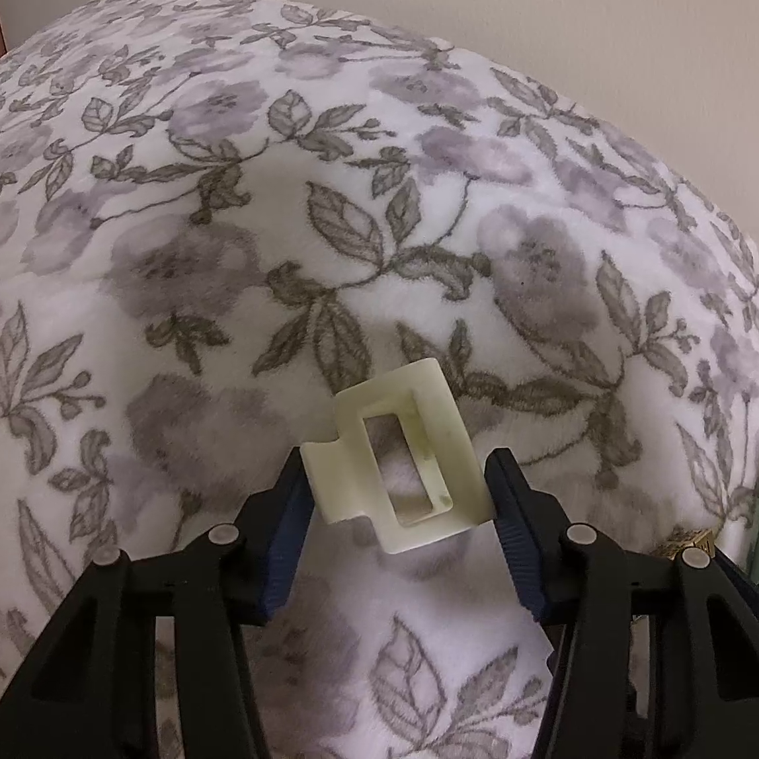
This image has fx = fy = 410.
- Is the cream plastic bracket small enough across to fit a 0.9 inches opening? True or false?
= false
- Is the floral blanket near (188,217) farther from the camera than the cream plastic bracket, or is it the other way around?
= floral blanket
